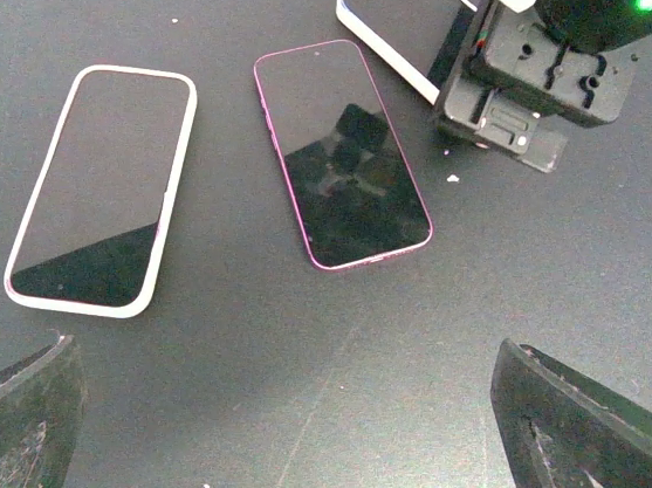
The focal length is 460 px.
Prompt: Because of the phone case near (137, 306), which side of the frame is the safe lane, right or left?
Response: right

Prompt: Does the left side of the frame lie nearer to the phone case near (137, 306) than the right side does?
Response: yes

